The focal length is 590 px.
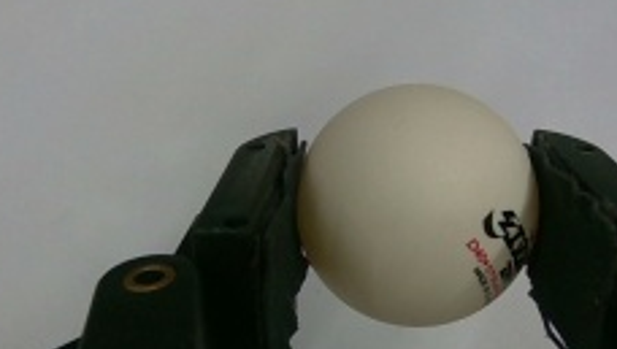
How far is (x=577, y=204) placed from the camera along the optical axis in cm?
7.7

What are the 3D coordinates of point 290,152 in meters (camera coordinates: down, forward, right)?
(-0.004, 0.102, -0.003)

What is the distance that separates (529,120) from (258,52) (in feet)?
0.40

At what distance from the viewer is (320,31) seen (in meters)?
0.27

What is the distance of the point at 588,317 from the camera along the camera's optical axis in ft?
0.25

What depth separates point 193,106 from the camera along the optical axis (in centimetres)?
25.3

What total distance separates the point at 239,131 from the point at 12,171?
91mm

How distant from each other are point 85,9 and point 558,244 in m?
0.25

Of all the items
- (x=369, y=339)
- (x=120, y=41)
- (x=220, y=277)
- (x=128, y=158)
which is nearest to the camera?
(x=220, y=277)

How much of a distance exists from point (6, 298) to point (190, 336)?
0.614ft

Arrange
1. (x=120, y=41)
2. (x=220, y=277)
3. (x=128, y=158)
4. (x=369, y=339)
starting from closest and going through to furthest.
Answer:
1. (x=220, y=277)
2. (x=369, y=339)
3. (x=128, y=158)
4. (x=120, y=41)

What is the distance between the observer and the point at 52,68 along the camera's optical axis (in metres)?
0.26

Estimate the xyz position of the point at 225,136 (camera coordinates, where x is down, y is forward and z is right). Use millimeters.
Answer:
(-16, 247, -33)

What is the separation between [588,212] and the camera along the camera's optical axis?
0.07 metres

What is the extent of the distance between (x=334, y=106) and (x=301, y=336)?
9.6cm

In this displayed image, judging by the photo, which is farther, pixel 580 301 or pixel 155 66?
pixel 155 66

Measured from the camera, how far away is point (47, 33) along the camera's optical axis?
27.2 cm

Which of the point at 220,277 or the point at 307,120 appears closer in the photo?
the point at 220,277

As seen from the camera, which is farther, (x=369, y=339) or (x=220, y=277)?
(x=369, y=339)

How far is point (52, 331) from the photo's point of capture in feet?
0.71

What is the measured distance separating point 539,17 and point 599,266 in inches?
8.82

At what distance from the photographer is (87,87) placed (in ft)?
0.85

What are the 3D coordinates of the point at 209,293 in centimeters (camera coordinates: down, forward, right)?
(1.5, 7.8, -1.3)
